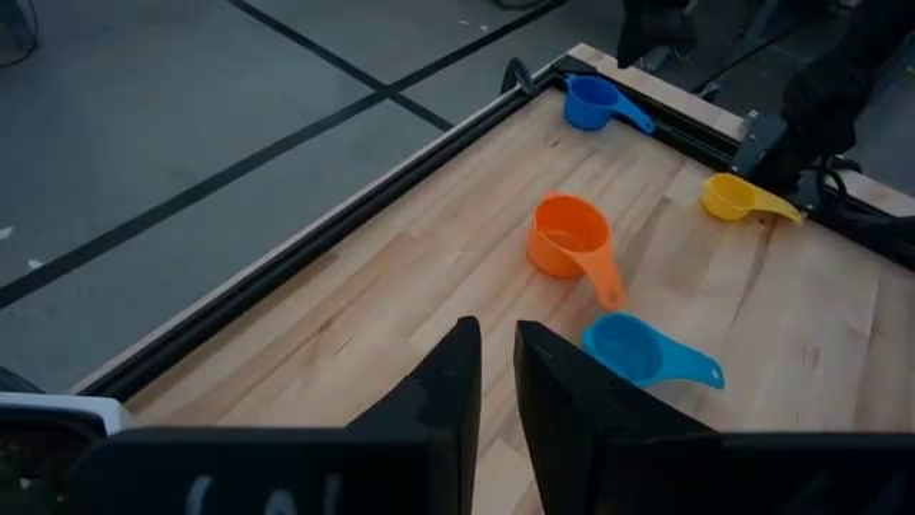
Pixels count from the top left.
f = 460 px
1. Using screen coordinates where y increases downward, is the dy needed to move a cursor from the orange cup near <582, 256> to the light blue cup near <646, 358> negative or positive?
positive
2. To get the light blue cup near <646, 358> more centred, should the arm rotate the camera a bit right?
yes
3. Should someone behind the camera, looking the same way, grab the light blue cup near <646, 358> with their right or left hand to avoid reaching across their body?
right
